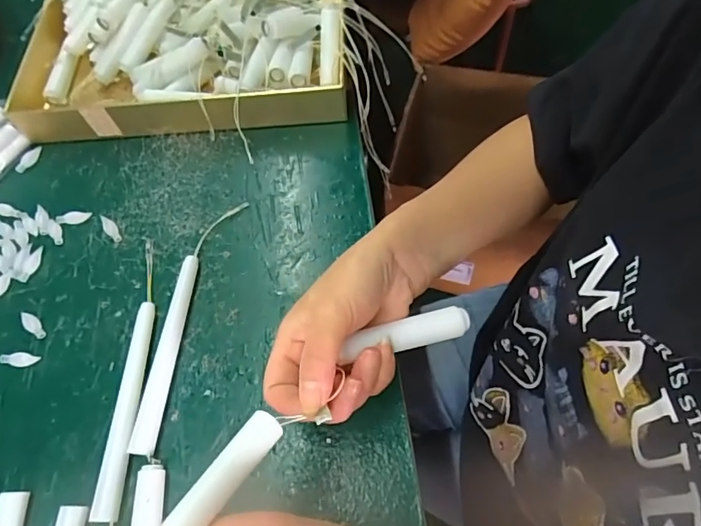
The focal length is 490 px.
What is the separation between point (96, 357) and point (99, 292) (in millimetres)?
56

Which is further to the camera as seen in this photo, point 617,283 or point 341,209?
point 341,209

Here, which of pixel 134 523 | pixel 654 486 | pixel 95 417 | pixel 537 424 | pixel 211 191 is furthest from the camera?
pixel 211 191

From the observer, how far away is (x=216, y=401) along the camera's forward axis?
1.130ft

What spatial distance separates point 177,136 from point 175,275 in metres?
0.15

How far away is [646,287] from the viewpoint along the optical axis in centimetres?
24.2

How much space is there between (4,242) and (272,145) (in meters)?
0.25

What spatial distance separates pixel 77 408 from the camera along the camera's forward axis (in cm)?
34.9

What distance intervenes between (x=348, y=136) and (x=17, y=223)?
0.31 metres

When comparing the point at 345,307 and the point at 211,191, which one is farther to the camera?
the point at 211,191

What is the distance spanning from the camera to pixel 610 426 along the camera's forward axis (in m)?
0.28

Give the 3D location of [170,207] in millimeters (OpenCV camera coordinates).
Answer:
(-160, -49, 427)

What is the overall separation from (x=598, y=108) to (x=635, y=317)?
139 millimetres

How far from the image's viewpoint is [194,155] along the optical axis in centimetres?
45.3

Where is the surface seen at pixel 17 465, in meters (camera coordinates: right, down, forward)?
(-0.233, 0.141, 0.331)

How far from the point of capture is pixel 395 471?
0.32 m

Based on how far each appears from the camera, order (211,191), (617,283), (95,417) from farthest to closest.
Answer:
(211,191), (95,417), (617,283)

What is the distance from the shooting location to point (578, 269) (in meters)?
0.30

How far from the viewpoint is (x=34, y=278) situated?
403 mm

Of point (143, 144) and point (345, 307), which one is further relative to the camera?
point (143, 144)

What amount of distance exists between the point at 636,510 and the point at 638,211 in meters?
0.15

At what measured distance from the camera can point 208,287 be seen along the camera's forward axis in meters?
0.39

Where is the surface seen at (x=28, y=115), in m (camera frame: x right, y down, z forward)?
(-0.296, -0.135, 0.438)
